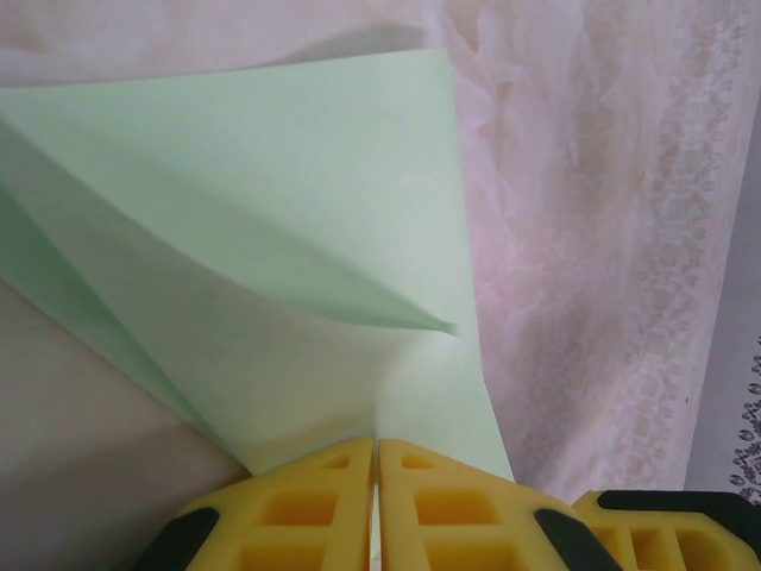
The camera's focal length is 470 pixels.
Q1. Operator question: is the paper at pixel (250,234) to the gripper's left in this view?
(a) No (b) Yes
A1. b

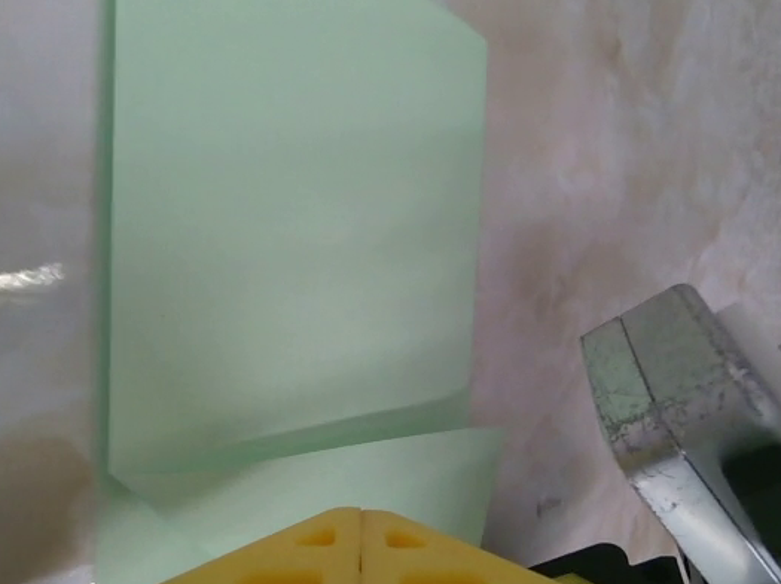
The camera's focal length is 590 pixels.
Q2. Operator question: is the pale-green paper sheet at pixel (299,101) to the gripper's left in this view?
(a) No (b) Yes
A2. b

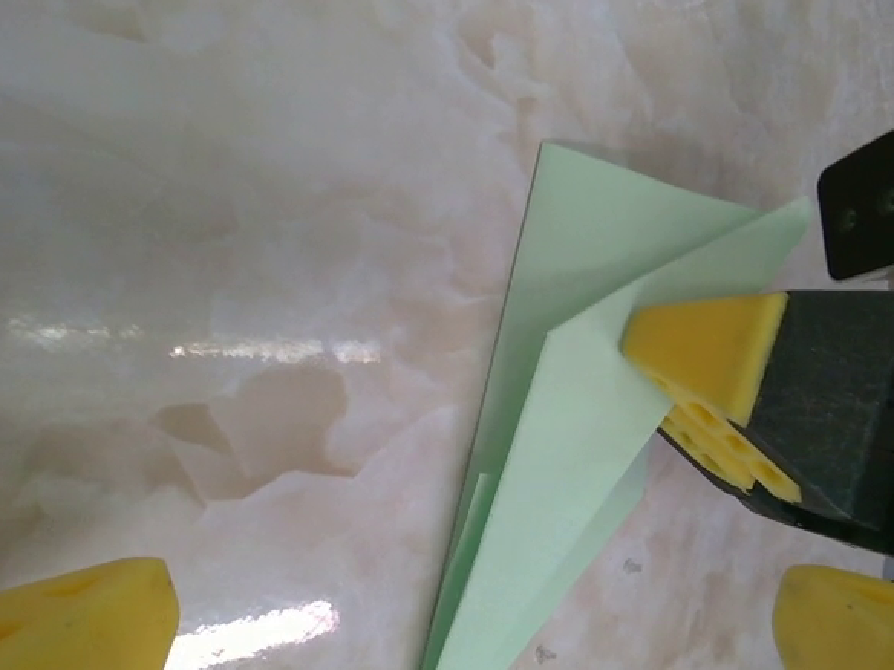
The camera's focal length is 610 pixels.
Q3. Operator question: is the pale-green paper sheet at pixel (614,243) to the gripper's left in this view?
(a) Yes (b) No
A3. b

